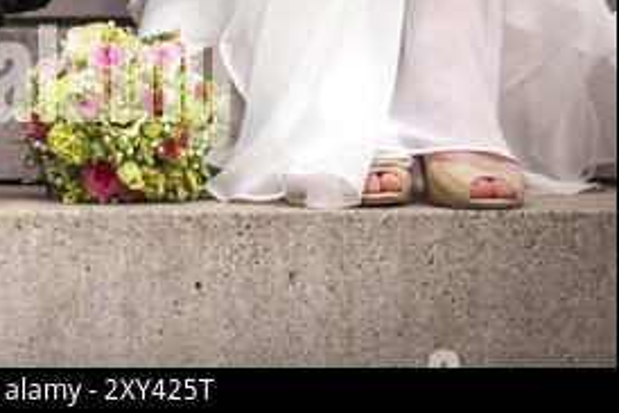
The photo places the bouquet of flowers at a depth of 1.84 meters.
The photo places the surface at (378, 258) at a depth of 1.77 meters.
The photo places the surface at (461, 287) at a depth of 1.76 meters.
